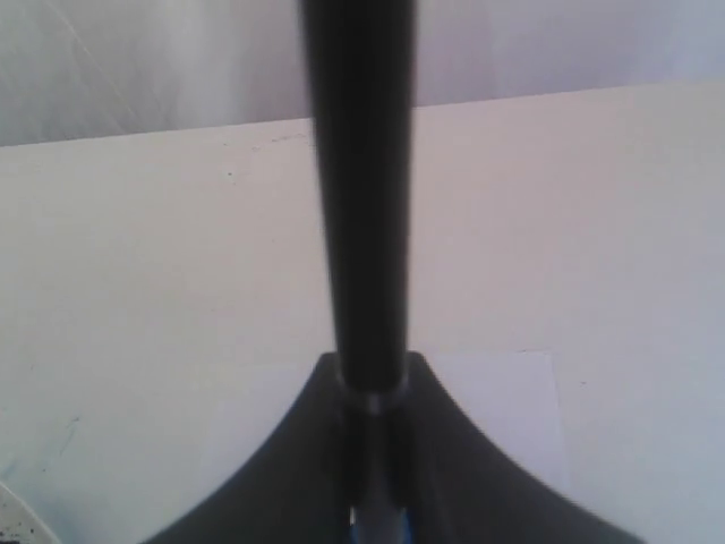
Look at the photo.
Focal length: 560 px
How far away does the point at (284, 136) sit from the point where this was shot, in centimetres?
53.1

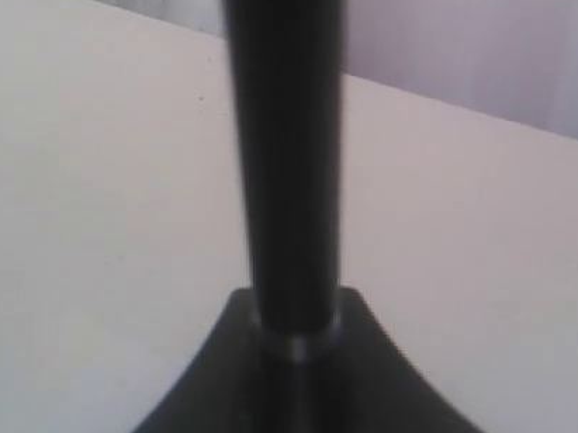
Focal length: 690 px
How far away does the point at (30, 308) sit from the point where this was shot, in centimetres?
41.7

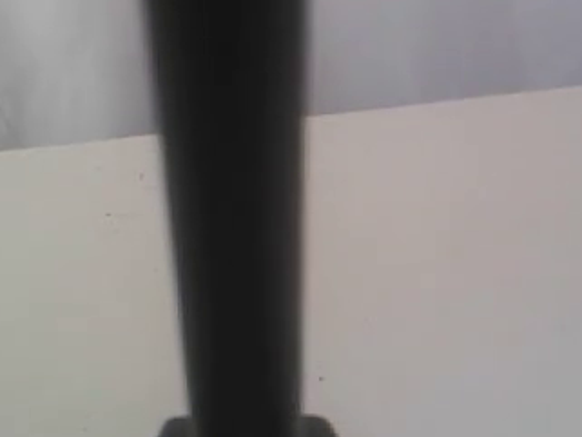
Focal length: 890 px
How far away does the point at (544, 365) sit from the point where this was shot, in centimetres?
37.7

